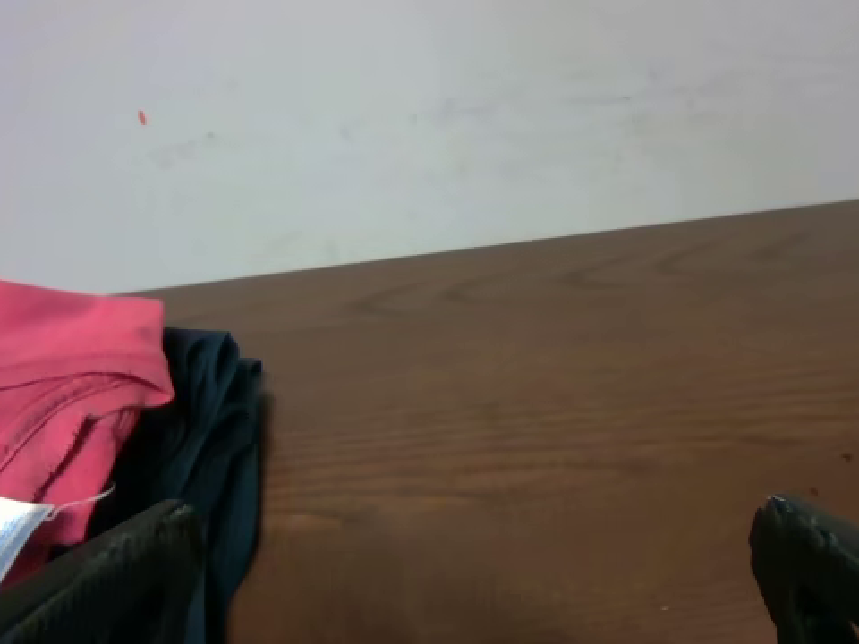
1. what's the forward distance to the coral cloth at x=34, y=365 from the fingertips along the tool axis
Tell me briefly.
It's 13.6 cm.
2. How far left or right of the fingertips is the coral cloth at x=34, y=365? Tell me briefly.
It comes to 18.5 cm to the left.
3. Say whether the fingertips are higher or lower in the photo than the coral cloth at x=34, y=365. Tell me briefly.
The fingertips are lower in the photo.
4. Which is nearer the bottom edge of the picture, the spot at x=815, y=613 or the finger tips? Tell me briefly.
The spot at x=815, y=613 is closer to the bottom edge than the finger tips.
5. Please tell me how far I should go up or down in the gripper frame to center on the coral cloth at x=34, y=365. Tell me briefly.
Move the gripper 5.0 cm down.
